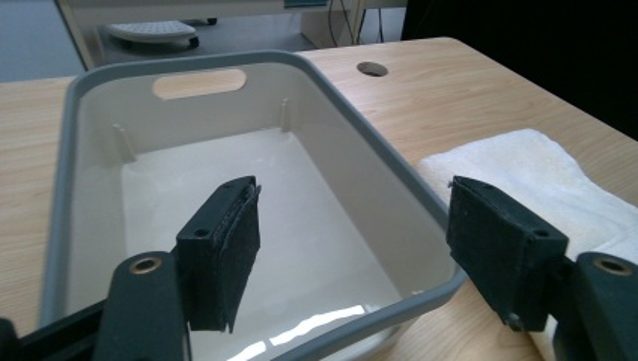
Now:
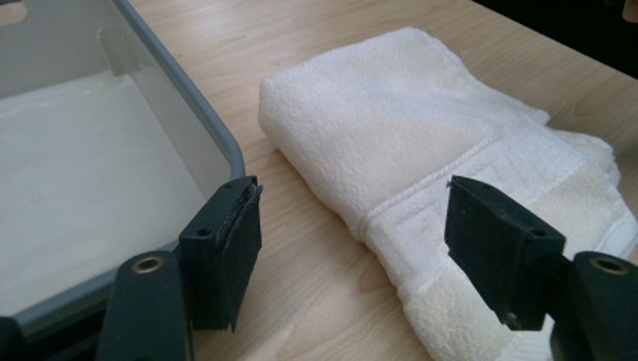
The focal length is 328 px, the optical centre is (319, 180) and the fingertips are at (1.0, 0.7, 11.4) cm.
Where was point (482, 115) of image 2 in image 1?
[604, 215]
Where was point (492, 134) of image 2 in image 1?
[620, 234]
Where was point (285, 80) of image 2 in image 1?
[442, 163]
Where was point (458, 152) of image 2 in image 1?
[593, 245]
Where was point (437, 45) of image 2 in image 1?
[556, 148]
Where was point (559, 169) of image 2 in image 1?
out of view
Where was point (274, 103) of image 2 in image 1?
[433, 180]
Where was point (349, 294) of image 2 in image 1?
[492, 346]
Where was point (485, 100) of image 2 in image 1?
[602, 200]
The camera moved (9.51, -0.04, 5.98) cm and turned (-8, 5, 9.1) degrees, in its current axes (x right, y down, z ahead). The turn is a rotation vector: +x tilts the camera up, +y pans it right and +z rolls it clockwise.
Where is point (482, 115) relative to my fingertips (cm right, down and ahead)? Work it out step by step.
Match in image 1: (604, 215)
Lens distortion: small
Corrected for the turn = (604, 215) rotated by (8, -5, -9.1) degrees = (557, 128)
Parallax in x = 557 - 482 = 75 px
Pixels from centre = 557 - 319 = 238 px
Depth = (focal length · move right - pixels from centre · move ahead) / parallax = (328 · 9.51 - 238 · 5.98) / 75 = (3119.28 - 1423.24) / 75 = 1696.04 / 75 = 22.6 cm
Right of the camera ≈ 11.3 cm
Down from the camera ≈ -4.6 cm
From the fingertips = (right, down, depth) - fingertips = (11.3, -4.6, 22.6) - (1.0, 0.7, 11.4) = (10.3, -5.3, 11.2) cm
Is that point where the fingertips would close? no
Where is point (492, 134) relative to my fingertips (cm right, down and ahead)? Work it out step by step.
Match in image 1: (620, 234)
Lens distortion: small
Corrected for the turn = (620, 234) rotated by (8, -5, -9.1) degrees = (571, 143)
Parallax in x = 571 - 492 = 79 px
Pixels from centre = 571 - 319 = 252 px
Depth = (focal length · move right - pixels from centre · move ahead) / parallax = (328 · 9.51 - 252 · 5.98) / 79 = (3119.28 - 1506.96) / 79 = 1612.32 / 79 = 20.4 cm
Right of the camera = (x - centre x) · depth / focal length = (492 - 319) · 20.4 / 328 = 10.8 cm
Down from the camera = (y - centre y) · depth / focal length = (134 - 180) · 20.4 / 328 = -2.9 cm
From the fingertips = (right, down, depth) - fingertips = (10.8, -2.9, 20.4) - (1.0, 0.7, 11.4) = (9.8, -3.6, 9.0) cm
Is that point where the fingertips would close? no
